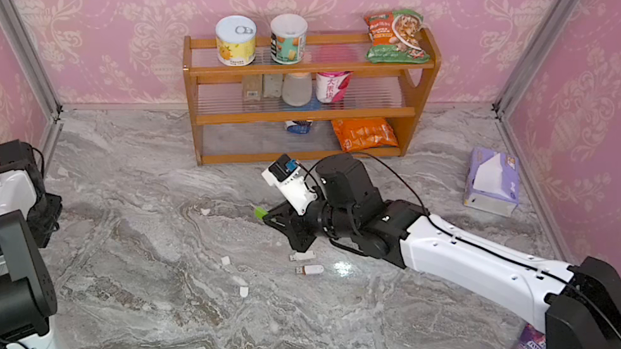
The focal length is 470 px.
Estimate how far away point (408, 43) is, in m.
0.89
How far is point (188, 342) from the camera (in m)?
0.86
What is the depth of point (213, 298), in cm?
90.6
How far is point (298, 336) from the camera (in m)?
0.86
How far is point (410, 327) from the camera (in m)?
0.87
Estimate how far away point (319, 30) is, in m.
1.07
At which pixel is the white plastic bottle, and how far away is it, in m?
(297, 86), 1.007 m
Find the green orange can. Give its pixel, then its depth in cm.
(288, 30), 86.2 cm
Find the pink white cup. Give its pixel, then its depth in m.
(332, 87), 0.984 m
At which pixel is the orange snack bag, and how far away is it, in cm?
(366, 132), 111.4 cm
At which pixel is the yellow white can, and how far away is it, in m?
(236, 35), 0.866 m
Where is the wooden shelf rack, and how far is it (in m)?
(338, 101), 0.995 m
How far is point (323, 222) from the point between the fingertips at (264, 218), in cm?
14.5
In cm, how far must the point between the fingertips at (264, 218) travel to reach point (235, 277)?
18.2
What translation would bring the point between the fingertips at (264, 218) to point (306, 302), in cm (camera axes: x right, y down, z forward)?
8.1, 17.2, 7.7
